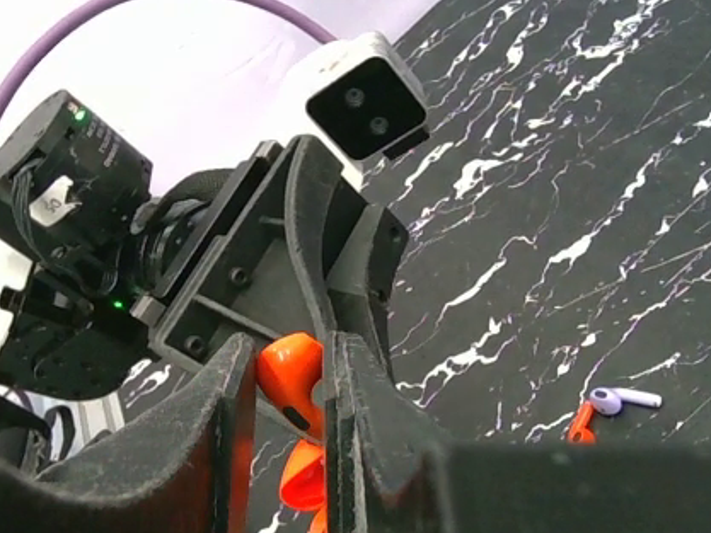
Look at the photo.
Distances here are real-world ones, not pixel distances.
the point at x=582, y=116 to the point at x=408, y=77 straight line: 0.259 metres
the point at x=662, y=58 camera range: 0.488 metres
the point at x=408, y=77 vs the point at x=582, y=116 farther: the point at x=582, y=116
